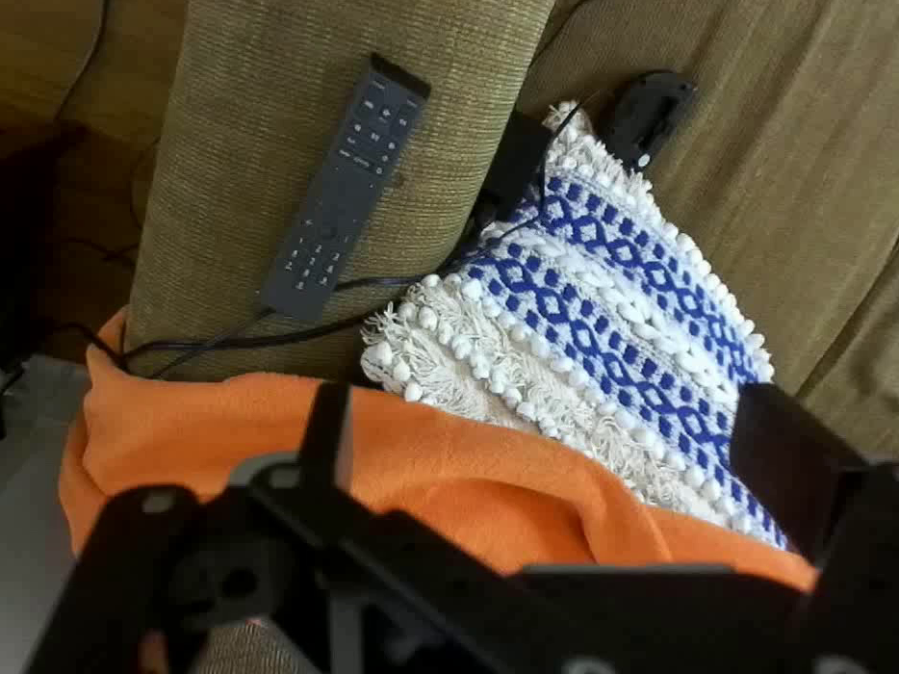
1. The remote stays put; if you carried the towel at <526, 502> there, would you move it right or left across the image?
left
2. Is the remote narrow enough for the jaws at an opening of 20 mm? (yes/no)
no
3. Toward the towel at <526, 502>, does the remote need to move up or down in the image?
down
